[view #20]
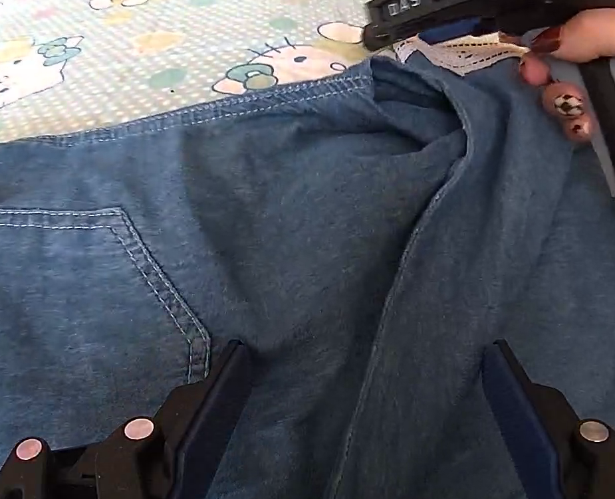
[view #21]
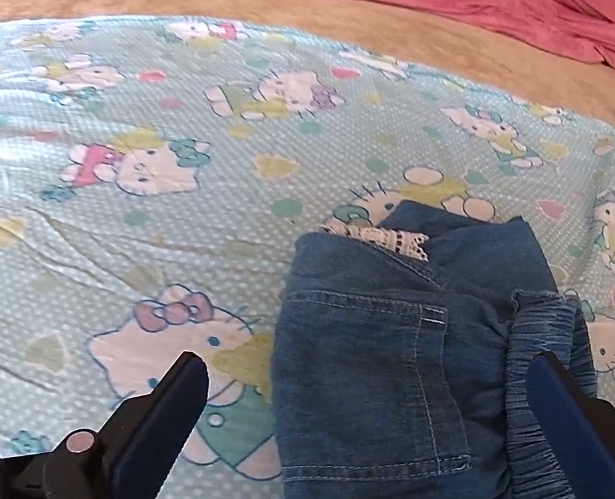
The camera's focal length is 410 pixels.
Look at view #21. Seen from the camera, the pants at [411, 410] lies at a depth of 16.6cm.
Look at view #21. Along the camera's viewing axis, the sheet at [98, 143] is 31.2cm out.
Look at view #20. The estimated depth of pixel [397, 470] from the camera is 10.6cm.
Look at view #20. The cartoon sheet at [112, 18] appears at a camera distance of 23.7cm.
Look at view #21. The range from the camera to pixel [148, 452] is 7.8cm.
